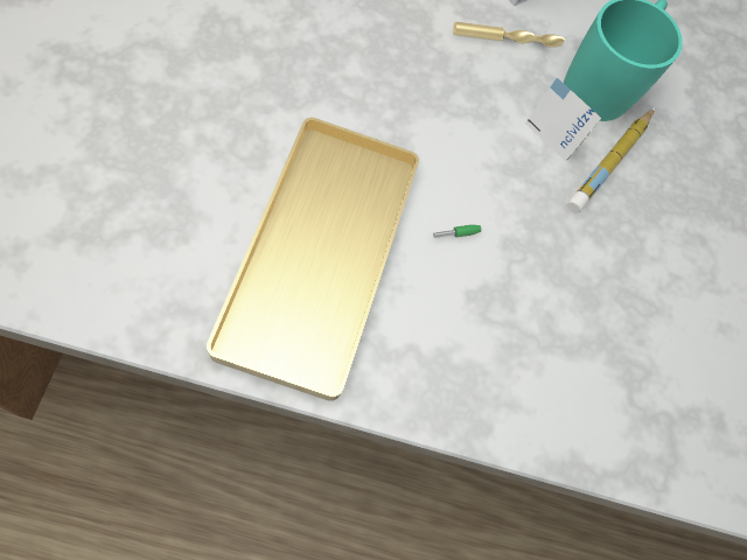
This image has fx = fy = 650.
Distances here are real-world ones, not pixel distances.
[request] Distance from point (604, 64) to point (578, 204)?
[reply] ~11.3 cm
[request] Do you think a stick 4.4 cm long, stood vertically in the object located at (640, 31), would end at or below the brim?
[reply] yes
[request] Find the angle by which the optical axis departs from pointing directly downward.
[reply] ~23°
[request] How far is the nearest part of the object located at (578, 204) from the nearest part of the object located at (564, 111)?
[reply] ~2.2 cm
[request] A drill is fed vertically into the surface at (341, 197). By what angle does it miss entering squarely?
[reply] ~0°
